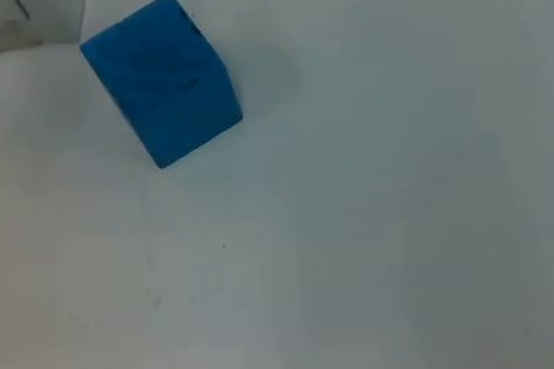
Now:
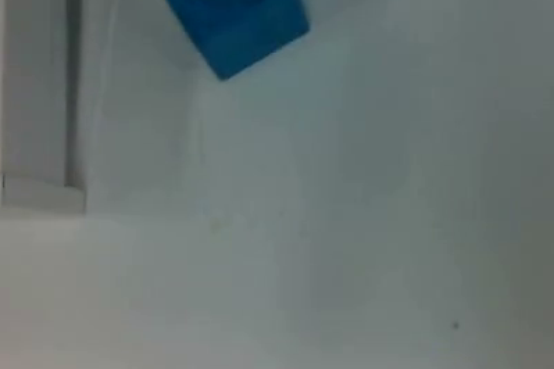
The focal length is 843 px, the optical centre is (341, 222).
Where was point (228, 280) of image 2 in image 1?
[170, 352]
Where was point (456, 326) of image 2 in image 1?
out of view
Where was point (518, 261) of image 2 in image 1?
[450, 316]
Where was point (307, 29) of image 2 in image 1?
[240, 118]
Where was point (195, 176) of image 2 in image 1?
[136, 255]
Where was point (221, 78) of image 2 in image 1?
[161, 166]
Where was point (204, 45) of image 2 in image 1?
[143, 127]
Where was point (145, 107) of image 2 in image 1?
[88, 194]
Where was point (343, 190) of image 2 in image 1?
[280, 260]
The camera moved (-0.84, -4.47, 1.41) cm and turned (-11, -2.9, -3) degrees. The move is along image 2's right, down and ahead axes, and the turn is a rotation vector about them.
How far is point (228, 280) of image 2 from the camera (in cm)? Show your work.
Same point in image 1: (170, 352)
Lens distortion: small
Without the rotation = (170, 352) rotated by (11, 2.9, 3) degrees = (213, 181)
Shift in y = 181 - 280 = -99 px
Pixels from centre = 181 - 222 = -41 px
Depth = (focal length × move down - pixels from centre × move ahead) / shift = (843 × (-4.47) - (-41) × 1.41) / (-99) = (-3768.21 - (-57.81)) / (-99) = -3710.4 / (-99) = 37.5 cm
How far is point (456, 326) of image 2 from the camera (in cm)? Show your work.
Same point in image 1: out of view, so can't triangulate
Depth by eye ≈ 36.2 cm
